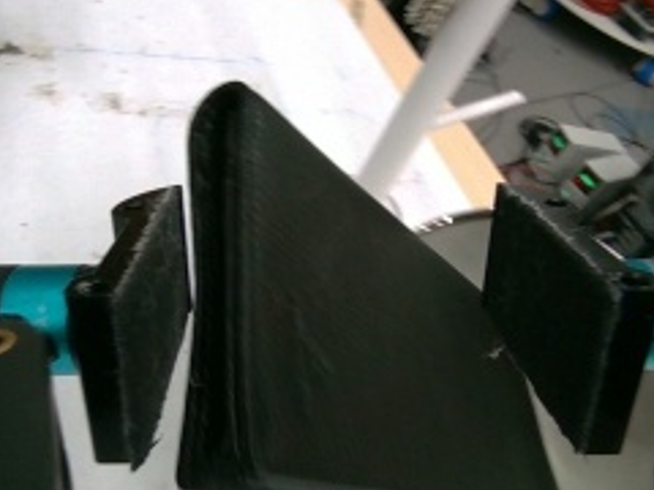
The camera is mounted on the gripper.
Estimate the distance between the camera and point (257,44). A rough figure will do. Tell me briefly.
Roughly 45 centimeters from the viewpoint.
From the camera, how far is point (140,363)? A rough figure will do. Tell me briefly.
Depth: 8 centimeters.
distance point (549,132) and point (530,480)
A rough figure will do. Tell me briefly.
Estimated: 184 centimeters.
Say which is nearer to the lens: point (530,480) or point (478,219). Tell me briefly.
Point (530,480), it seems.
